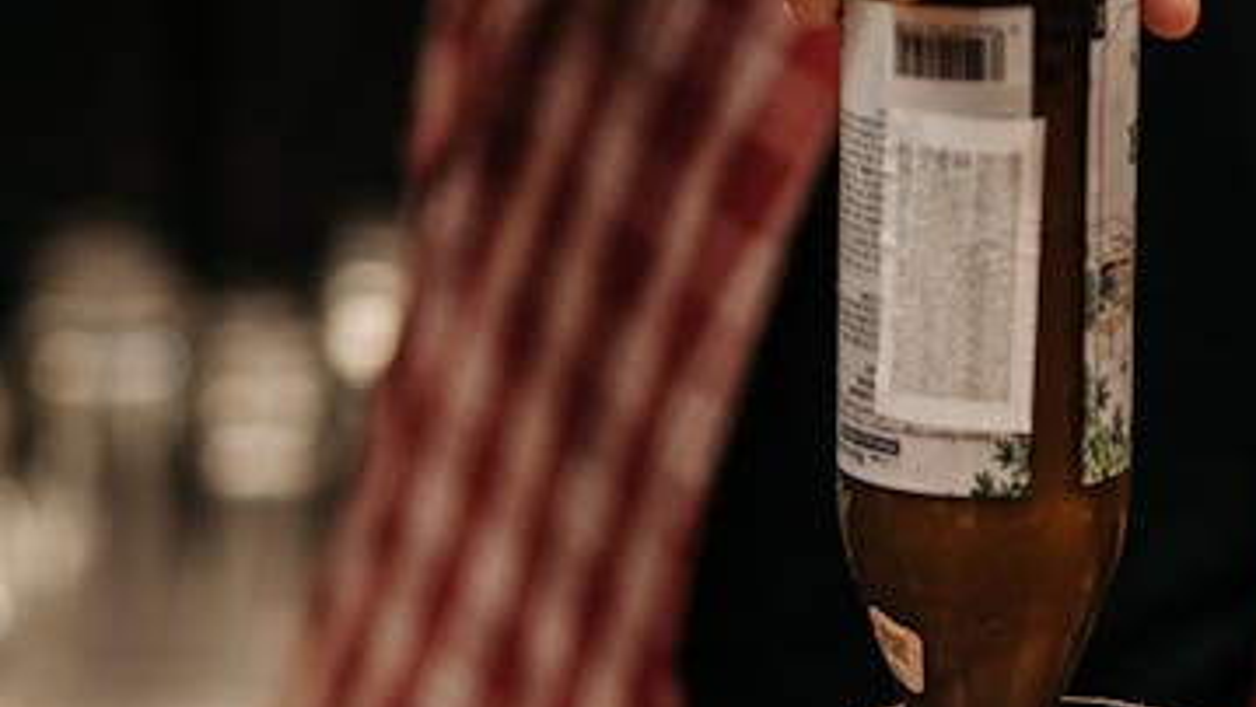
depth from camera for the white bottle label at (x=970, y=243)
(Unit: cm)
115.7 cm.

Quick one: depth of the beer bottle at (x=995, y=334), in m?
1.158 m.

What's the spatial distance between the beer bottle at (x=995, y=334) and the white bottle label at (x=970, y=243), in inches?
0.7 in.

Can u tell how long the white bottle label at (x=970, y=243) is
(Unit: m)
0.095 m.

